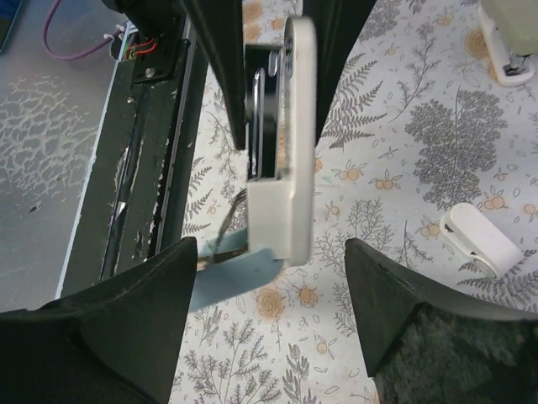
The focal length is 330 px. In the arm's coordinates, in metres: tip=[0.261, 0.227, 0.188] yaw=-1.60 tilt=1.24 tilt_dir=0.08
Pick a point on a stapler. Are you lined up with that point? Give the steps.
Stapler: pixel (508, 27)
Where the gripper would land if it went straight down: (270, 246)
Gap right in the image ≈ 0.179 m
Gap up in the image ≈ 0.217 m
Image right, in the arm's axes = (cos(yaw), sin(yaw)) = (cos(-1.60), sin(-1.60)) = (-0.029, -1.000)
Image up, in the arm's axes = (-sin(yaw), cos(yaw)) = (1.000, -0.029)
Move = gap right × image right + gap up × image up = 0.179 × (-0.029, -1.000) + 0.217 × (1.000, -0.029) = (0.212, -0.185) m
New position = tip + move = (0.261, 0.227) + (0.212, -0.185) = (0.473, 0.042) m
Length of the move = √(0.212² + (-0.185)²) = 0.281 m
Lined up (within 0.02 m)? 0.281 ≥ 0.02, so no
